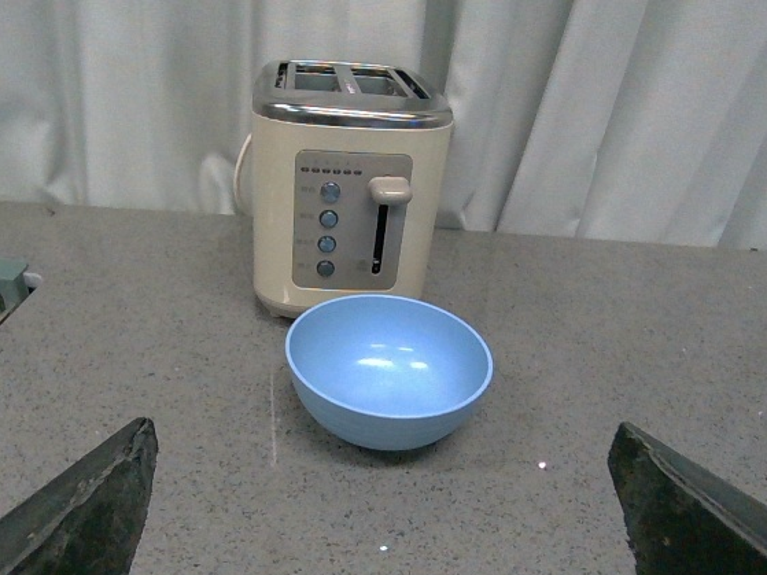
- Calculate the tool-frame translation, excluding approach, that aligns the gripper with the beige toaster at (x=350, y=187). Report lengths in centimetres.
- 0.8 centimeters right and 4.1 centimeters down
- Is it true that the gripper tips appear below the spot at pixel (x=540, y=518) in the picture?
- no
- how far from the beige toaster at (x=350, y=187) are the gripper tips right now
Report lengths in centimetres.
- approx. 33.4 centimeters
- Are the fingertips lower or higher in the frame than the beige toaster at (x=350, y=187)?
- lower
